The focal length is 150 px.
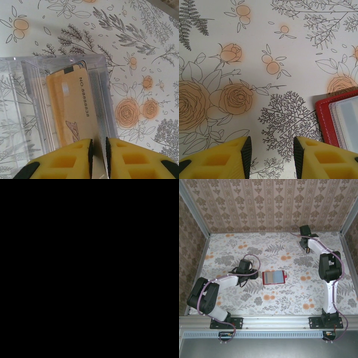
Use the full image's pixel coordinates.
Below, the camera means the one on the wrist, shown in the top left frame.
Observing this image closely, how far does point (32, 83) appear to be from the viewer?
0.15 metres

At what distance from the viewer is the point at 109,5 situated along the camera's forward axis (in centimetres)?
18.6

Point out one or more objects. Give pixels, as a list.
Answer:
- credit card [99,169]

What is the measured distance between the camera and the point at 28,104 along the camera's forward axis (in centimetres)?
14.5

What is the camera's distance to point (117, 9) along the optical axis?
0.626 ft

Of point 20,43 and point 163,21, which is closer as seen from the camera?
point 20,43

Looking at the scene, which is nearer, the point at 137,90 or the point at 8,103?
the point at 8,103

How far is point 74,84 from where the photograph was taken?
3.78 inches

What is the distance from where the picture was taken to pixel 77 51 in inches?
6.55

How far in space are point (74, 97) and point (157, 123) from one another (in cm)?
16.6

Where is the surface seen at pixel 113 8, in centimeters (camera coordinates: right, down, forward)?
(3.2, -10.7, 18.9)

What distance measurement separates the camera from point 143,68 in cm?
20.4

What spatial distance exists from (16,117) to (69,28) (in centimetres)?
10.9

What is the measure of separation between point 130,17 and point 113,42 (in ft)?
0.16

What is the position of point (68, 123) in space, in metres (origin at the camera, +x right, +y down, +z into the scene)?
(-0.016, 0.026, 0.111)

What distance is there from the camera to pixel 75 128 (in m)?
0.10

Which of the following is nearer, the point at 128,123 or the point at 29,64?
the point at 29,64
